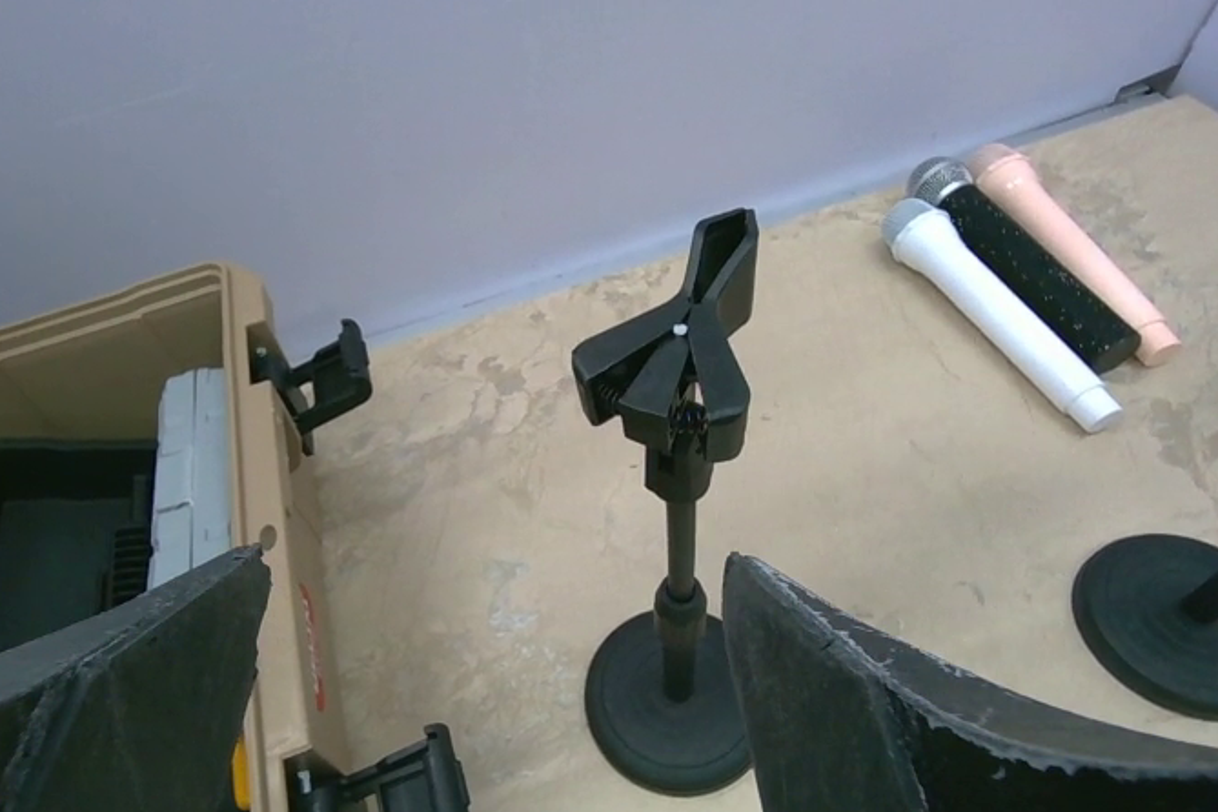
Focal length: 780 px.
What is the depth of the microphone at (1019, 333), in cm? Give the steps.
Actual size ≈ 23.2 cm
Endpoints: (892, 207), (1110, 424)
Size in pixels = √((1110 − 892)² + (424 − 207)²) = 308 px
Distance from the camera = focal length × actual size ÷ size in pixels = 780 × 23.2 ÷ 308 = 58.8 cm
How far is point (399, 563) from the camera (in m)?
0.55
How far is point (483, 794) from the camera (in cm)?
45.0
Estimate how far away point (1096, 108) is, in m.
0.76
